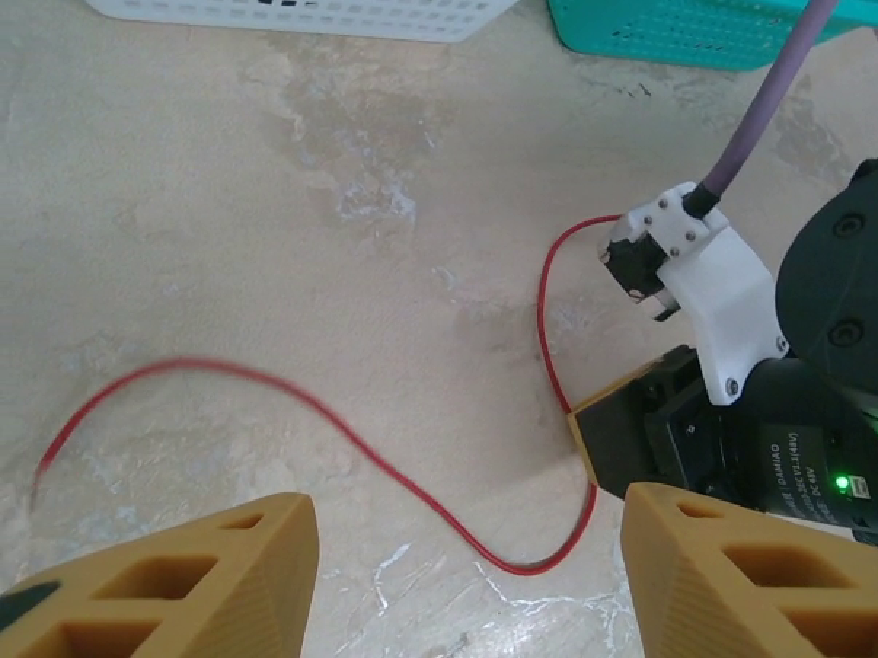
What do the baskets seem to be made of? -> Plastic
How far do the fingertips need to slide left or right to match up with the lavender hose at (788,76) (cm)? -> right by 9.1 centimeters
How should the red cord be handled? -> Grip it gently and avoid snagging or tangling it.
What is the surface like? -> It is a worn beige surface with pale, whitish scuffs and patches.
